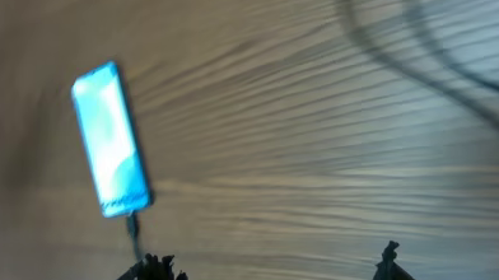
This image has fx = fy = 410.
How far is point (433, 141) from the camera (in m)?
0.30
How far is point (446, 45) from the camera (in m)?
0.29
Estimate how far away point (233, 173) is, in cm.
38.1
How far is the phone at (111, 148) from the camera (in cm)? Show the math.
Actual span ≈ 15.7 cm
Edges: (91, 72), (128, 213)
Apparent span = √((128 - 91)² + (213 - 72)²) = 146 px
Distance = focal length × actual span / apparent span = 410 × 15.7 / 146 = 44.1 cm
